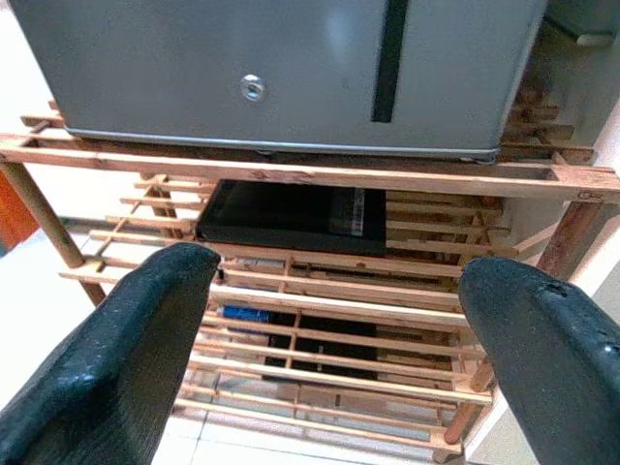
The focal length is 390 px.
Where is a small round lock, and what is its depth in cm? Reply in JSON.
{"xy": [253, 84], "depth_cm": 31.6}
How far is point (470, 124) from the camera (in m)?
0.303
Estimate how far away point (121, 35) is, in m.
0.313
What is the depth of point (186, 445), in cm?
79.9
